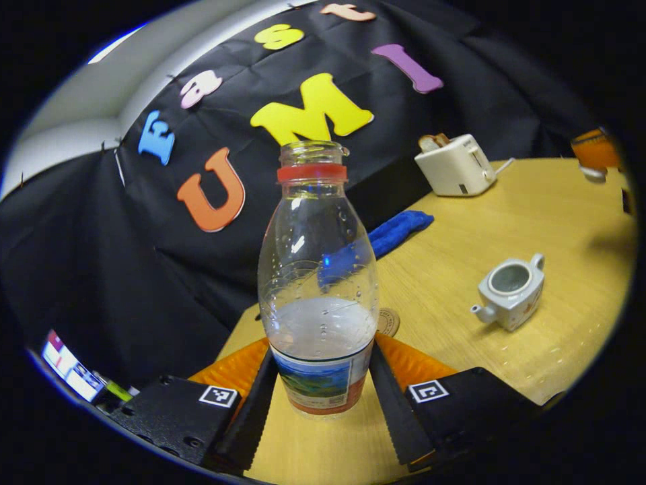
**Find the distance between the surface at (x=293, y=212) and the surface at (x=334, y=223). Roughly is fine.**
19 millimetres

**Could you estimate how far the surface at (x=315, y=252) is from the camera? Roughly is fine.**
90 millimetres

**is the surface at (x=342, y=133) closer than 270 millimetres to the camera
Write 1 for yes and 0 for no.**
0

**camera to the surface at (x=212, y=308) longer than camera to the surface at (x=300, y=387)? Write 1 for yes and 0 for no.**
1

